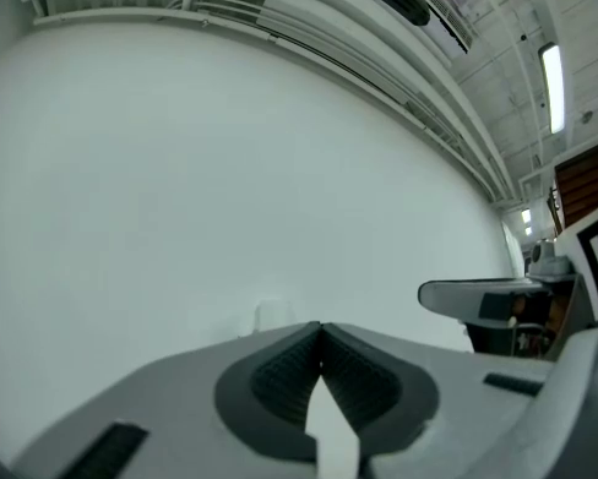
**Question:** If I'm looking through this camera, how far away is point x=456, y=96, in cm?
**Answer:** 88.8 cm

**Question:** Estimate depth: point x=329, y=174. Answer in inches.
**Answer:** 27.1 in

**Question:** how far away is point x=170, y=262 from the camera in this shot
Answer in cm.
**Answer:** 41.1 cm

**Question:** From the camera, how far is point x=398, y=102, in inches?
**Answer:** 46.0 in

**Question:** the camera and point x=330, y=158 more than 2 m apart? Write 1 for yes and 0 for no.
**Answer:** 0

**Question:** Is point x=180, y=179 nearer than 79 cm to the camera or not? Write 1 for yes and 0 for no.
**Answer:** 1

